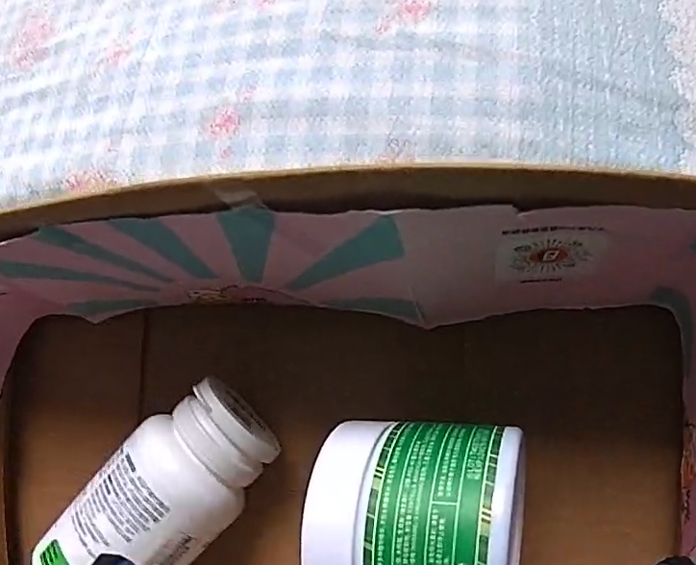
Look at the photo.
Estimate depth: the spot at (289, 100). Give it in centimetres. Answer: 24.0 cm.
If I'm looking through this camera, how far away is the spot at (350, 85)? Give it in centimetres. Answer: 23.4 cm.
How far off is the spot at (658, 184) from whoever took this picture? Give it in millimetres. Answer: 108 mm.
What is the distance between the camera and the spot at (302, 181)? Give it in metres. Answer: 0.127 m.
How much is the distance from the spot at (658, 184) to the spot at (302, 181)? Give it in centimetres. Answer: 7.4 cm.
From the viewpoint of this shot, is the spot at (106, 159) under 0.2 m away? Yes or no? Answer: No.
